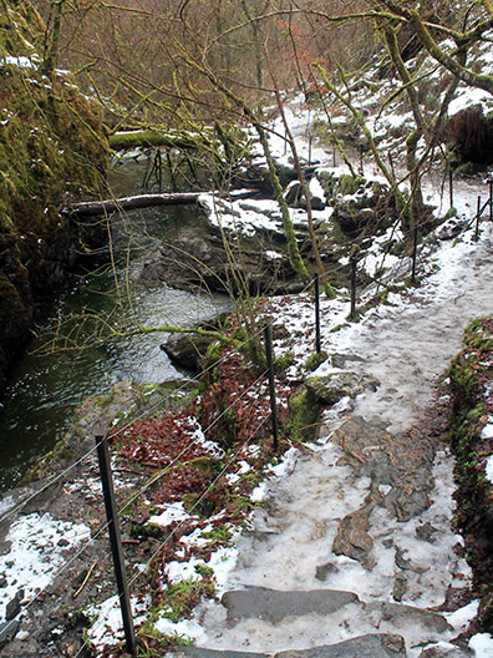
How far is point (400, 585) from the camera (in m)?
3.289
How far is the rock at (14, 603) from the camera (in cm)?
443.8
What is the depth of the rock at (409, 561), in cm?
346.4
